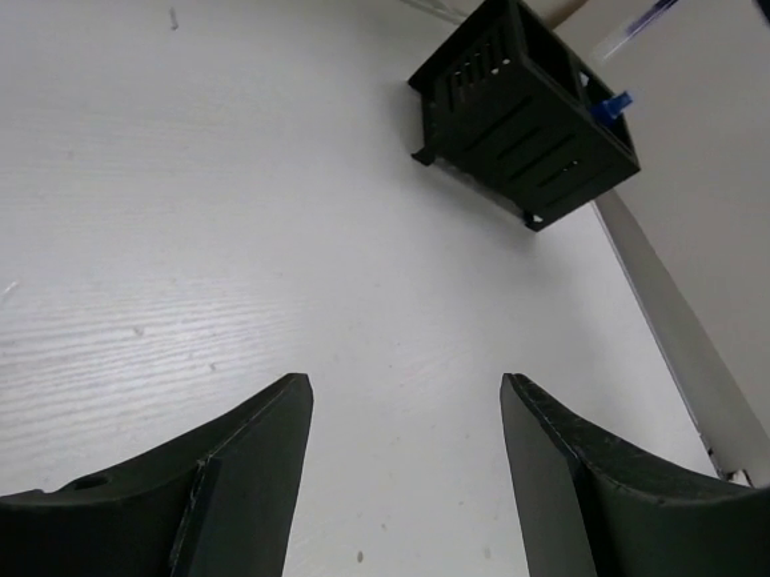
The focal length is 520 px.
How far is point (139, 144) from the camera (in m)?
0.299
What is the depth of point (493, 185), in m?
0.522
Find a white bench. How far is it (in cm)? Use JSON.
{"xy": [196, 200], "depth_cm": 31.1}
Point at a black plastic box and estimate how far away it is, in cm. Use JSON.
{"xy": [508, 133], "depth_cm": 45.8}
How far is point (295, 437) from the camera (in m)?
0.131
